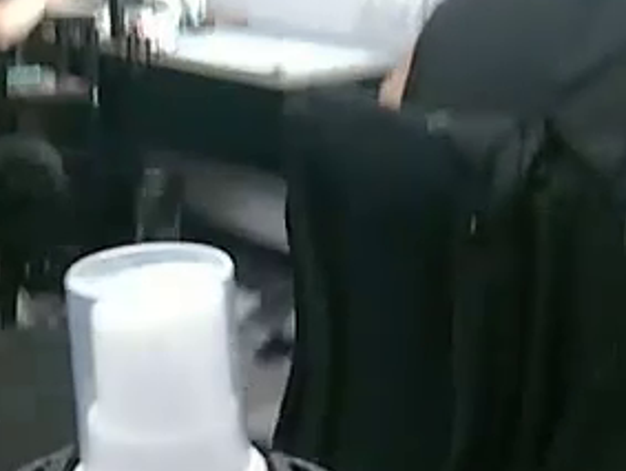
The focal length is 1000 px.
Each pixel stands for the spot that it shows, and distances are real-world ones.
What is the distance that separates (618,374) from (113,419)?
0.582m

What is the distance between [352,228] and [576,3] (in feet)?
0.793

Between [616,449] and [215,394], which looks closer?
[215,394]

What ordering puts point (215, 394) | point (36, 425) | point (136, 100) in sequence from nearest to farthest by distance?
point (215, 394), point (36, 425), point (136, 100)

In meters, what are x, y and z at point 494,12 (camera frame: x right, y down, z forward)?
(0.146, -0.180, 0.844)

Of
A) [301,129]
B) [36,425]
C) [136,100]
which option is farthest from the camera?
[136,100]

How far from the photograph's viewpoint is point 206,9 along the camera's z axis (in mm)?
2848

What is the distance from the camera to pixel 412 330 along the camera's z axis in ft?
2.463

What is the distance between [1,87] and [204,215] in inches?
23.63

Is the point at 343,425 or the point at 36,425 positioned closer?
the point at 36,425

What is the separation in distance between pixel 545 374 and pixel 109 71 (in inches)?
73.52

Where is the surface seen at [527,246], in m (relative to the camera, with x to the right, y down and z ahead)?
(0.138, 0.008, 0.661)

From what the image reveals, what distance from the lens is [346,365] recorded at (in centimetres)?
81.0

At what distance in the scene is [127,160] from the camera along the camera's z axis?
7.980 feet

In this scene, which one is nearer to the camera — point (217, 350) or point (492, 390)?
point (217, 350)

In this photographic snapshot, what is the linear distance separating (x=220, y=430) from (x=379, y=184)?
61.0 centimetres

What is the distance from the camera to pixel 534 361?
0.676 m

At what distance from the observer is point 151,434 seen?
11.4cm

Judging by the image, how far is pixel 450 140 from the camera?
66.9cm

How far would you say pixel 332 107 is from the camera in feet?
2.426

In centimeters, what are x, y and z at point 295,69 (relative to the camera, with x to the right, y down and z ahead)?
(-3.8, -34.4, 212.1)

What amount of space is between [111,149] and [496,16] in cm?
171.4

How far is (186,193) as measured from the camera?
251.6 cm
